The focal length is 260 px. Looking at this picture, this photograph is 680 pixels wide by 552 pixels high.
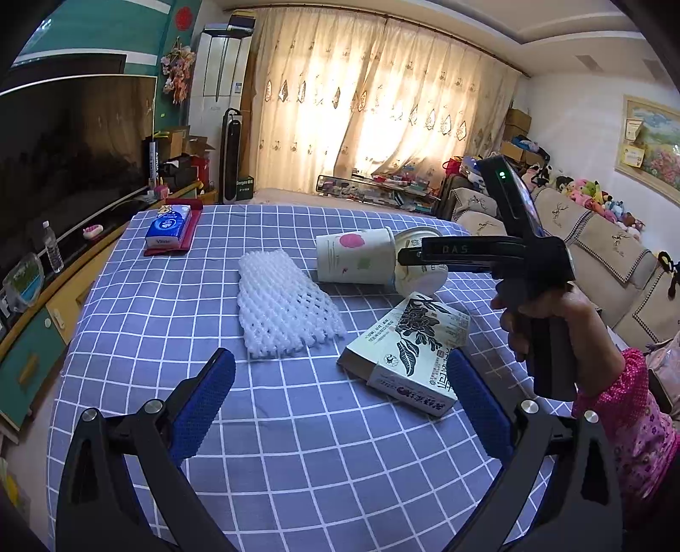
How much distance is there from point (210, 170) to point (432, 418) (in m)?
2.513

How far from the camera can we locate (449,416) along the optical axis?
0.184m

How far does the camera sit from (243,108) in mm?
2104

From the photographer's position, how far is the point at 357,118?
239.0 centimetres

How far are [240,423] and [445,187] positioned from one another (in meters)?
2.827

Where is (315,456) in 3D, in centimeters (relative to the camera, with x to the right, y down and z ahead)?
(-1.5, 11.9, 14.6)

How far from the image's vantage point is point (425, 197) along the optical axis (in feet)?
8.243

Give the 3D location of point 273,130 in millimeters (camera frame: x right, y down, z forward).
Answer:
(-692, -1594, 2419)

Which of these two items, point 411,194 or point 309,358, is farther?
point 411,194

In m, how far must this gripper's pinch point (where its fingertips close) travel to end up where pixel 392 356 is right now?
0.082

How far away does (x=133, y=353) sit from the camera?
17.1cm

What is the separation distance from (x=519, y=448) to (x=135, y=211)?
1.761m

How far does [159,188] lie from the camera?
138.6 cm

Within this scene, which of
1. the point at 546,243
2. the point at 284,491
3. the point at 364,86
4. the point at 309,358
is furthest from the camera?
the point at 364,86

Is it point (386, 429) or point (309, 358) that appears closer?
point (386, 429)

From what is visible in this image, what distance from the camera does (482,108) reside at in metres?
2.149

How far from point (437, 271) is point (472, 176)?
2377mm

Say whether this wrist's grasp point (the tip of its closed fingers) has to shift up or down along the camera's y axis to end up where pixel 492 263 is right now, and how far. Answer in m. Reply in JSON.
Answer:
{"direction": "up", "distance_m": 0.047}

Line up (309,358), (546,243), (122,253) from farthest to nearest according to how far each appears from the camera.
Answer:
1. (122,253)
2. (309,358)
3. (546,243)

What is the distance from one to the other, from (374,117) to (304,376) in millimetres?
2854

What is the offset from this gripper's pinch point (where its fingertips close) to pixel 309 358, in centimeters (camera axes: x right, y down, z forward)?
(-2.4, 3.3, 8.6)

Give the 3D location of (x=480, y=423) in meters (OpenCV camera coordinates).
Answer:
(0.049, 0.050, 0.070)

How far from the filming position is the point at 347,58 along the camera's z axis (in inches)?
78.11

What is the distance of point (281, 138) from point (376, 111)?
3.445ft

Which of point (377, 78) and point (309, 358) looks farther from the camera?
point (377, 78)

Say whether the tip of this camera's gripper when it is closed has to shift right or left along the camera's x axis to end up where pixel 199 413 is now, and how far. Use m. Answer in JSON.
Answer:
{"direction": "left", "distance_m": 0.046}

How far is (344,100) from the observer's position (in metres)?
2.269
